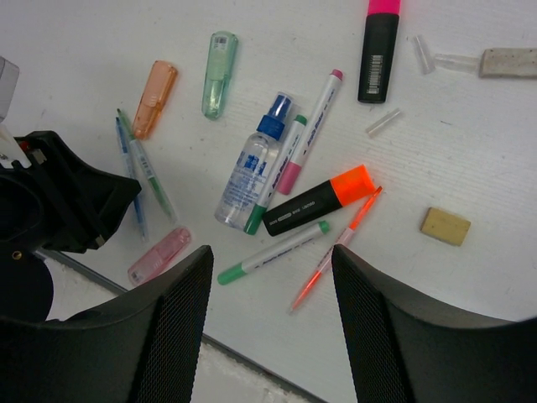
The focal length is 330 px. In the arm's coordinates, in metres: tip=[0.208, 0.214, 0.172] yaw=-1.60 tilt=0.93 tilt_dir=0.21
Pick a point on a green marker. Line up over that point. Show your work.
Green marker: at (295, 241)
Going straight down, the gripper lands at: (327, 229)
Error right in the picture ≈ -0.029 m
Error up in the picture ≈ -0.011 m
Picture right, in the arm's axes = (cos(yaw), sin(yaw)) = (cos(-1.60), sin(-1.60)) = (-0.029, -1.000)
Picture up, in the arm's axes = (-sin(yaw), cos(yaw)) = (1.000, -0.029)
Move = error right × picture right + error up × picture up = -0.029 × (-0.029, -1.000) + (-0.011) × (1.000, -0.029) = (-0.010, 0.029) m
New position = tip + move = (0.208, 0.214) + (-0.010, 0.029) = (0.198, 0.243) m
Distance to move = √((-0.010)² + 0.029²) = 0.031 m
Already lined up (within 0.02 m)? 0.031 ≥ 0.02, so no
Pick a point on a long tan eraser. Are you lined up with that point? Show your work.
Long tan eraser: at (500, 62)
Going straight down, the gripper lands at: (327, 229)
Error right in the picture ≈ 0.137 m
Error up in the picture ≈ 0.133 m
Picture right, in the arm's axes = (cos(yaw), sin(yaw)) = (cos(-1.60), sin(-1.60)) = (-0.029, -1.000)
Picture up, in the arm's axes = (-sin(yaw), cos(yaw)) = (1.000, -0.029)
Move = error right × picture right + error up × picture up = 0.137 × (-0.029, -1.000) + 0.133 × (1.000, -0.029) = (0.129, -0.141) m
New position = tip + move = (0.208, 0.214) + (0.129, -0.141) = (0.337, 0.073) m
Distance to move = √(0.129² + (-0.141)²) = 0.191 m
Lined up (within 0.02 m)? 0.191 ≥ 0.02, so no
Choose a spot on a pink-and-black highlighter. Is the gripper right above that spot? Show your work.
Pink-and-black highlighter: at (387, 24)
Going straight down, the gripper lands at: (327, 229)
Error right in the picture ≈ 0.052 m
Error up in the picture ≈ 0.173 m
Picture right, in the arm's axes = (cos(yaw), sin(yaw)) = (cos(-1.60), sin(-1.60)) = (-0.029, -1.000)
Picture up, in the arm's axes = (-sin(yaw), cos(yaw)) = (1.000, -0.029)
Move = error right × picture right + error up × picture up = 0.052 × (-0.029, -1.000) + 0.173 × (1.000, -0.029) = (0.171, -0.057) m
New position = tip + move = (0.208, 0.214) + (0.171, -0.057) = (0.379, 0.157) m
Distance to move = √(0.171² + (-0.057)²) = 0.180 m
Lined up (within 0.02 m)? 0.180 ≥ 0.02, so no
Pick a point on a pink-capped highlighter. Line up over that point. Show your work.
Pink-capped highlighter: at (332, 84)
Going straight down, the gripper lands at: (327, 229)
Error right in the picture ≈ 0.005 m
Error up in the picture ≈ 0.129 m
Picture right, in the arm's axes = (cos(yaw), sin(yaw)) = (cos(-1.60), sin(-1.60)) = (-0.029, -1.000)
Picture up, in the arm's axes = (-sin(yaw), cos(yaw)) = (1.000, -0.029)
Move = error right × picture right + error up × picture up = 0.005 × (-0.029, -1.000) + 0.129 × (1.000, -0.029) = (0.129, -0.009) m
New position = tip + move = (0.208, 0.214) + (0.129, -0.009) = (0.337, 0.205) m
Distance to move = √(0.129² + (-0.009)²) = 0.129 m
Already lined up (within 0.02 m)? 0.129 ≥ 0.02, so no
